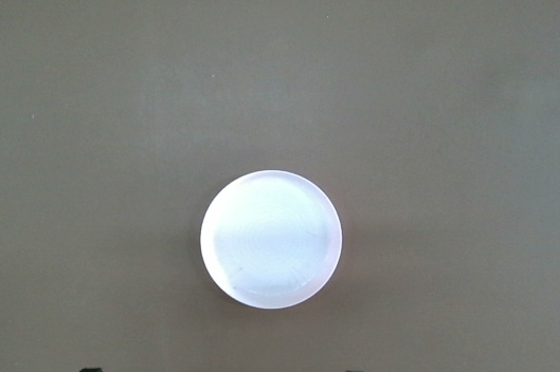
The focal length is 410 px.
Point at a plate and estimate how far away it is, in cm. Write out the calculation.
Location: (271, 227)
Endpoints: (200, 239), (341, 239)
Size in pixels = 341 − 200 = 141 px
True size ≈ 18.5 cm
Depth = focal length × true size ÷ size in pixels = 410 × 18.5 ÷ 141 = 53.8 cm
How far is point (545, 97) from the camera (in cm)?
52.1
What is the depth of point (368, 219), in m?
0.547
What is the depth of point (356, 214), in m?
0.546
